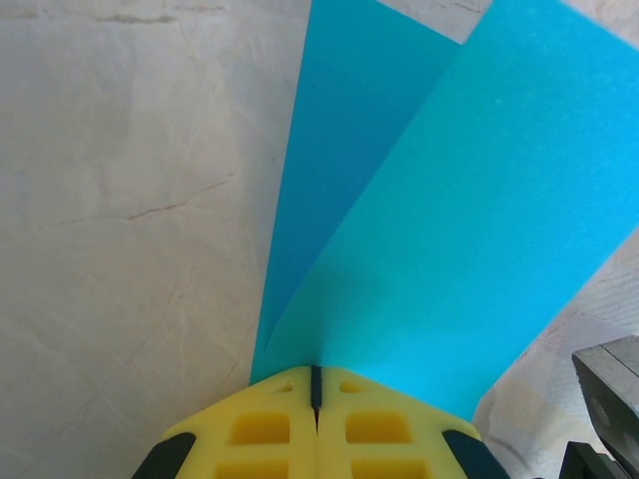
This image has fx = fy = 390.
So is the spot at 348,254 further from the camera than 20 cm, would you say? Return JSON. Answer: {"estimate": false}
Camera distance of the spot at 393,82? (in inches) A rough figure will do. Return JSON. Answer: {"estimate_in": 3}
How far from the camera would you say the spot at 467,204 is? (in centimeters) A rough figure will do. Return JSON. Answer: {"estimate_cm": 10}
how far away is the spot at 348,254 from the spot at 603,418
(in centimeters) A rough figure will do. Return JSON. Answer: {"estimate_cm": 13}
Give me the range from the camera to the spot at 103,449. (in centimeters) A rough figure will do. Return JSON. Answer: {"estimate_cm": 7}
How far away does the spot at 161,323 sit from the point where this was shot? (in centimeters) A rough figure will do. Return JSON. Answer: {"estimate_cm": 7}
